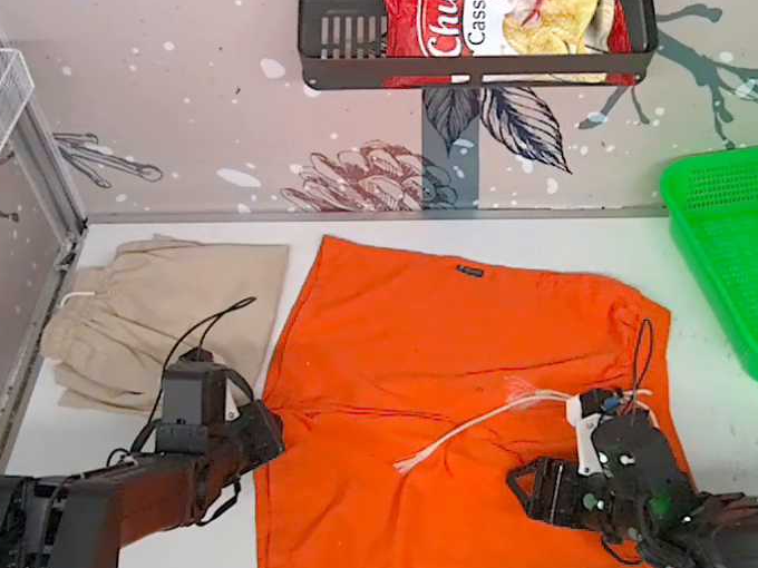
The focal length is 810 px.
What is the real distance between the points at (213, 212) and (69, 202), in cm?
21.2
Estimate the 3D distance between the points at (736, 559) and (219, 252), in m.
0.79
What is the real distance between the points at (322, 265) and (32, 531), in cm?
68.1
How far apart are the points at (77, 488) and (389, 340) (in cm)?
59.5
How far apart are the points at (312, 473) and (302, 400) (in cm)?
9.8
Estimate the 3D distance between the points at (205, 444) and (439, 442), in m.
0.29
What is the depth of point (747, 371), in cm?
105.3
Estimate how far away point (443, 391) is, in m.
1.01
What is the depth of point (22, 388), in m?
1.10
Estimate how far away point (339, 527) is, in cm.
91.4
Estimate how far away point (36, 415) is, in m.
1.02
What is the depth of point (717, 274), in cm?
103.7
